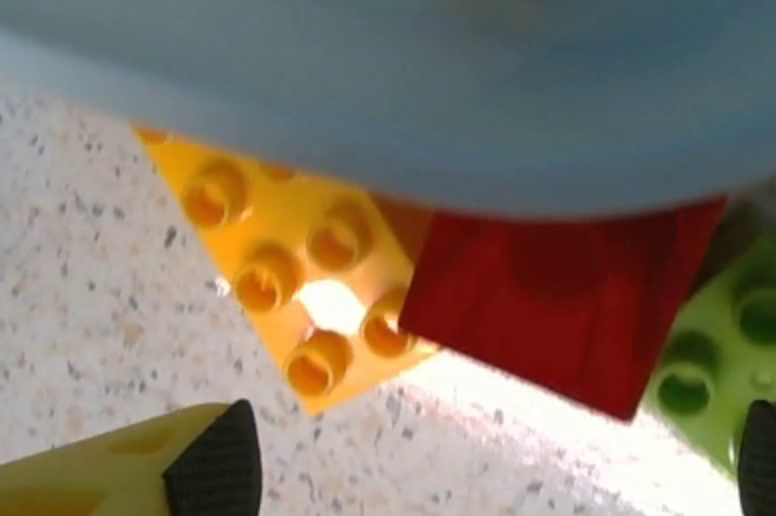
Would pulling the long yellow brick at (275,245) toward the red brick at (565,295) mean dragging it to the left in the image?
No

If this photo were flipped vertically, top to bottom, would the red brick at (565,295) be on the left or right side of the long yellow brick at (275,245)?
Right

